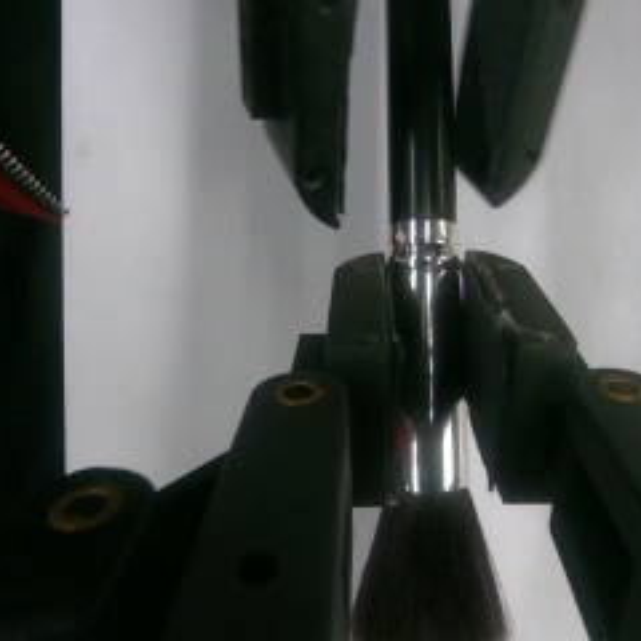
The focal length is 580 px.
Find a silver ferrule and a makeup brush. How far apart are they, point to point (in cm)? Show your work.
Silver ferrule: at (425, 284), depth ≈ 8.8 cm
Makeup brush: at (428, 596), depth ≈ 8.5 cm
Difference in the image plane ≈ 4.6 cm
Depth difference = 8.8 - 8.5 = 0.3 cm
Total distance = sqrt(difference in the image plane^2 + depth difference^2) = sqrt(4.6^2 + 0.3^2) = 4.6 cm
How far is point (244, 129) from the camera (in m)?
0.18
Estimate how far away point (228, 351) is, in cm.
17.9
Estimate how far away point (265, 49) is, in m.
0.09
